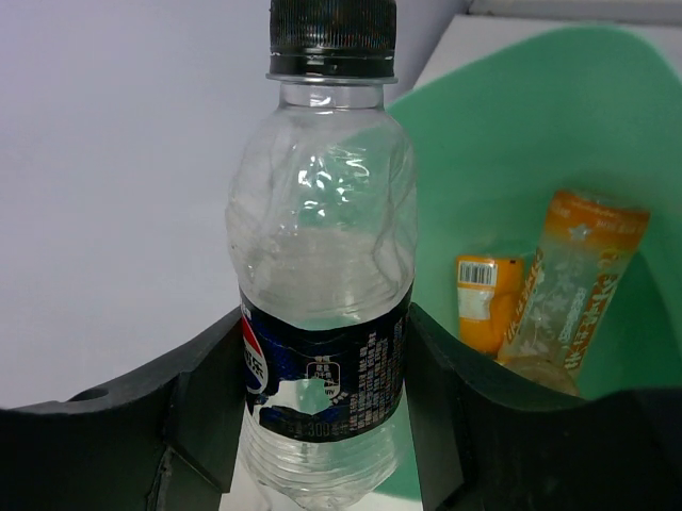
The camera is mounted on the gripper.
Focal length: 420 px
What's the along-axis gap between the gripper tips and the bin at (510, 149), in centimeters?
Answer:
16.0 centimeters
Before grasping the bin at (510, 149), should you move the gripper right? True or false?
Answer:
true
